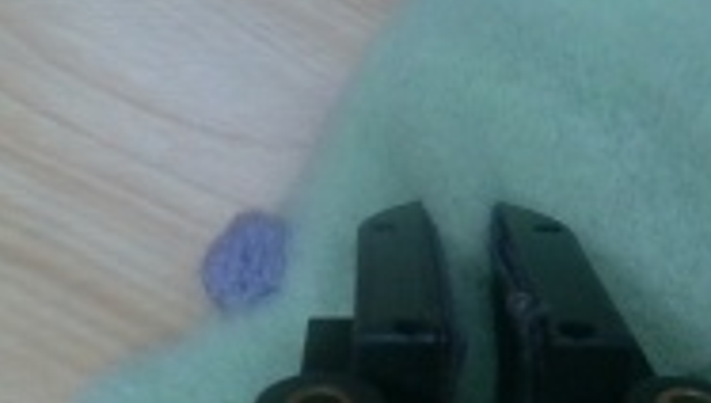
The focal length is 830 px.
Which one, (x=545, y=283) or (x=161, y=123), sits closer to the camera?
(x=545, y=283)

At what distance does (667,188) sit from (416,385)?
0.048 meters

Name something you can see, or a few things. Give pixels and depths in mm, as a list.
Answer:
- pale green mitten (598, 108): 107 mm

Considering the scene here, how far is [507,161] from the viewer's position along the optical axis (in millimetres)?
103

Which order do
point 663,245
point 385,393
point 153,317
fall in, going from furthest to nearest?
1. point 153,317
2. point 663,245
3. point 385,393

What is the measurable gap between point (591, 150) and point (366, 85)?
0.033m

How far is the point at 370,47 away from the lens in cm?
13.5

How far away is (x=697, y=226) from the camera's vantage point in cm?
10.1

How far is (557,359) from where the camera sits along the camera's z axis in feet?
0.241

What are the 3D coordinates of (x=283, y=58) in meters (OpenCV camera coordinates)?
(-0.012, -0.023, 0.136)

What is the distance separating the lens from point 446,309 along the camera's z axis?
0.264 ft

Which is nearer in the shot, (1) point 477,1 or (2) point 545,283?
(2) point 545,283

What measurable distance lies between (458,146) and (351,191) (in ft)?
0.048

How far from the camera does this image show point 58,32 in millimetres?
139

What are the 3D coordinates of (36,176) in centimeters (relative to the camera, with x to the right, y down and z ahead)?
(-4.9, -0.4, 12.9)

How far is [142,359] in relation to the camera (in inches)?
4.47

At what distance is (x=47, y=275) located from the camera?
0.405 ft
